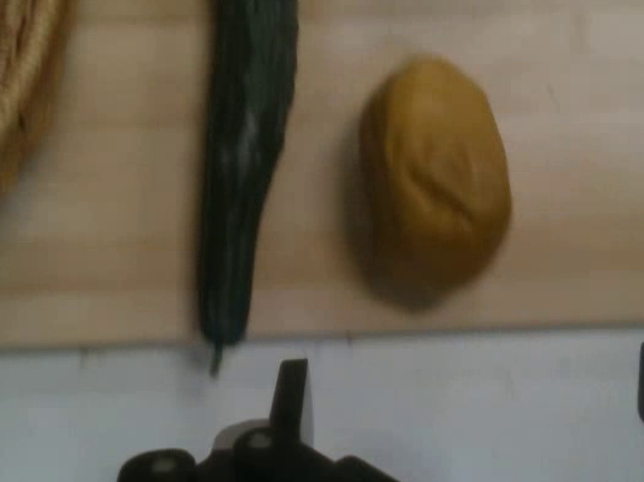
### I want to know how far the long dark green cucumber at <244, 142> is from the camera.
approximately 30.1 centimetres

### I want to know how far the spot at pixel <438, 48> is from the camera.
approximately 34.2 centimetres

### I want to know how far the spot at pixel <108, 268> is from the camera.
approximately 32.5 centimetres

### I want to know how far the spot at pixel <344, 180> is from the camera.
approximately 33.1 centimetres

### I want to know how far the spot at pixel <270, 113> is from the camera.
approximately 30.5 centimetres

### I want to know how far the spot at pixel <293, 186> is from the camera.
approximately 33.0 centimetres

